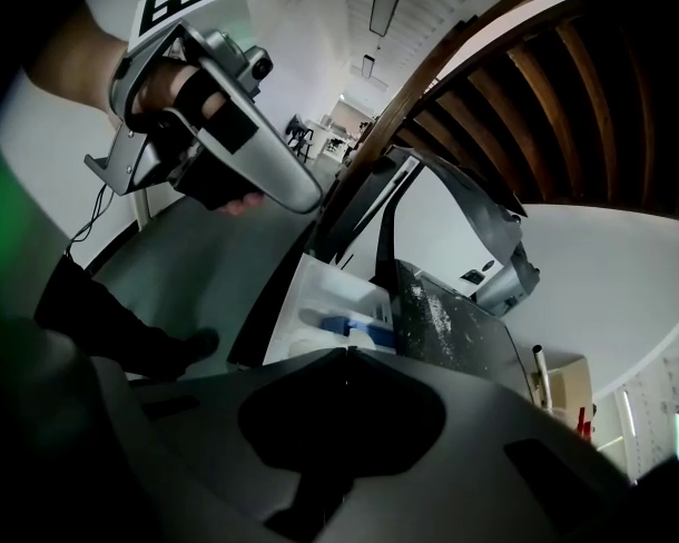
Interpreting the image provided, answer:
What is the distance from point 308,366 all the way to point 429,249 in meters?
0.470

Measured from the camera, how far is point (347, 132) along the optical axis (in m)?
4.012

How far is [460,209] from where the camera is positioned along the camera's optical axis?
1.198ft

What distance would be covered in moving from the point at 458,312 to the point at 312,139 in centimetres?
385.0

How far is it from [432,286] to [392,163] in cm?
58.3

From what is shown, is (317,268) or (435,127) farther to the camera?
(435,127)

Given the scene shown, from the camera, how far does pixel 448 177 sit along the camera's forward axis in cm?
39.2

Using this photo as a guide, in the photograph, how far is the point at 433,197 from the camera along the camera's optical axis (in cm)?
42.1

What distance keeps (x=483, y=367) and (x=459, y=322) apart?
3.62 inches

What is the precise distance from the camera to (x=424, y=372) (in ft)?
0.202

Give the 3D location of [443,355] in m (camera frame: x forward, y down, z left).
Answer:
(0.180, 0.108, -0.131)

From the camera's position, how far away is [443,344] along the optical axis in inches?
7.59

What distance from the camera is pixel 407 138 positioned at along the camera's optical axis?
1172mm

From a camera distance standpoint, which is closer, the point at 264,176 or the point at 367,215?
the point at 264,176

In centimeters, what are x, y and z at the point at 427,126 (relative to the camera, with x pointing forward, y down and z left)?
(94.1, -111.4, -66.8)

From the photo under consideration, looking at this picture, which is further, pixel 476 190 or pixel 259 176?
pixel 476 190

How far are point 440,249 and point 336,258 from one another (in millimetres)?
488

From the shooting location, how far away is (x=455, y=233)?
39.0cm

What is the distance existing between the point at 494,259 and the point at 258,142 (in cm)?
66.1

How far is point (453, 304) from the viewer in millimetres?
278

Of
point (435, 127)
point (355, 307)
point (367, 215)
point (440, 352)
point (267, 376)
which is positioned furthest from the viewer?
point (435, 127)

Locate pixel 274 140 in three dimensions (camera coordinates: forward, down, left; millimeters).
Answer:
(70, -66, 34)

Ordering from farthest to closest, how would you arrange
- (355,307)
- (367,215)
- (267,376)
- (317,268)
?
(367,215) > (355,307) > (317,268) > (267,376)
